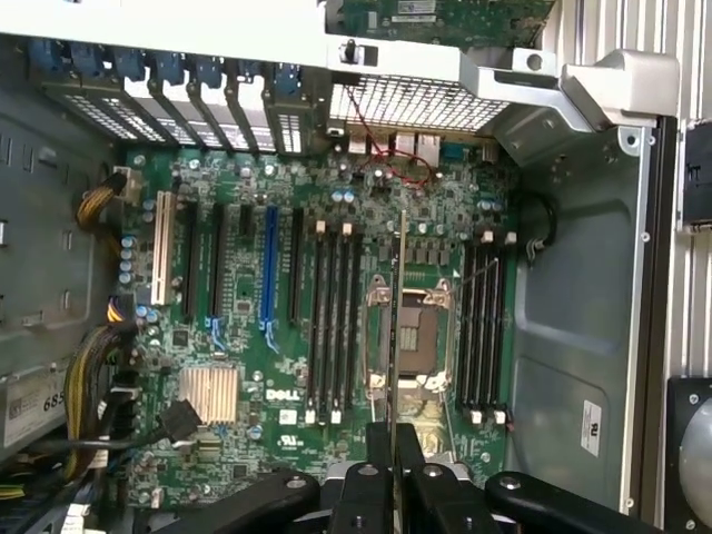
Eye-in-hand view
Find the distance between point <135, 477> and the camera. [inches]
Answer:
13.5in.
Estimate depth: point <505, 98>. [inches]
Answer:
9.1in.
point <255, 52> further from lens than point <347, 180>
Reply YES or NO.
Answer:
NO.
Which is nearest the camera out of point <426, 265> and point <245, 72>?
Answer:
Point <245, 72>.
